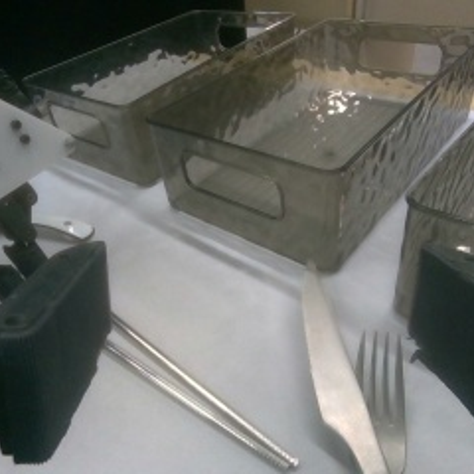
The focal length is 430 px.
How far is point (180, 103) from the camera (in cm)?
32.5
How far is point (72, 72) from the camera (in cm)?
44.1
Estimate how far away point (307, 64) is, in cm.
43.8
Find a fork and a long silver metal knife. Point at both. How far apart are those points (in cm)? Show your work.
Fork: at (380, 370), depth ≈ 21.7 cm
Long silver metal knife: at (344, 411), depth ≈ 18.9 cm
Gap across the image ≈ 2.8 cm
Depth gap = 21.7 − 18.9 = 2.8 cm
Straight-line distance = √(gap across the image² + depth gap²) = √(2.8² + 2.8²) = 4.0 cm
